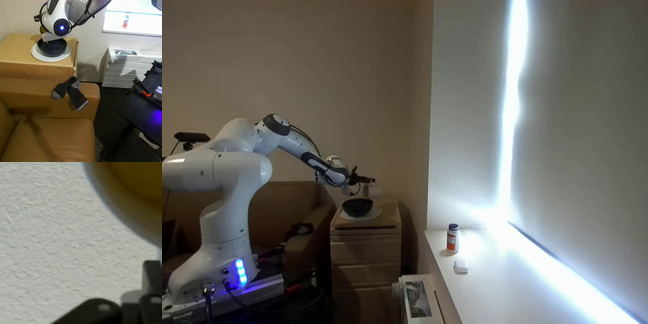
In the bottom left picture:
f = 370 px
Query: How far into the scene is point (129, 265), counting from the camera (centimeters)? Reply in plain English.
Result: That's 40.3 cm.
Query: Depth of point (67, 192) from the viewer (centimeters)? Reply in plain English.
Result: 38.8 cm, roughly.
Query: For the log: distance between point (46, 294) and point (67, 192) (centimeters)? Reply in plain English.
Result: About 11.0 cm, straight-line.
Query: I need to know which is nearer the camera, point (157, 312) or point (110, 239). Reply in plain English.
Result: Looks like point (157, 312).
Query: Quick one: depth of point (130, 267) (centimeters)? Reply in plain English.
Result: 40.3 cm from the camera.
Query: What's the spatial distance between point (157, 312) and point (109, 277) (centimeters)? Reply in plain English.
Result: Somewhere around 28.2 cm.
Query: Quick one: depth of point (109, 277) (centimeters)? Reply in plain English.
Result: 39.9 cm.
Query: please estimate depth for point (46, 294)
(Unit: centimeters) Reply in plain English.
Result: That's 38.9 cm.
